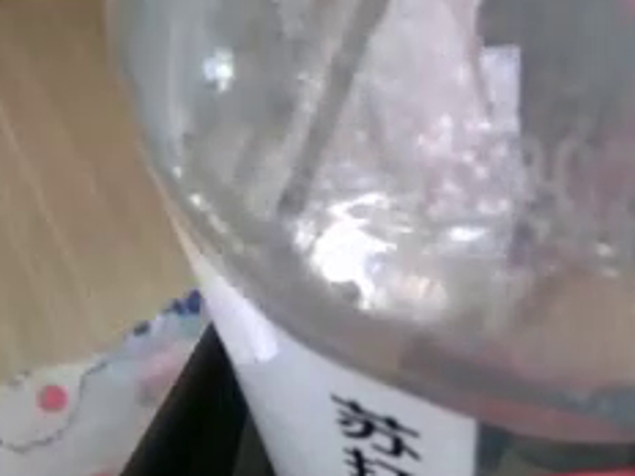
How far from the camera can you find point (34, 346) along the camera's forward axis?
0.475 m

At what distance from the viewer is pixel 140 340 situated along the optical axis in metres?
0.421

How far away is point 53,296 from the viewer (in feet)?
1.617

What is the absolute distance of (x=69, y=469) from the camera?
39.5 cm

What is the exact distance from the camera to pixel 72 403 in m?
0.396

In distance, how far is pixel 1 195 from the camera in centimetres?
52.1

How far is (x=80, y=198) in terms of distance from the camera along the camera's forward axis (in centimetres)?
52.9
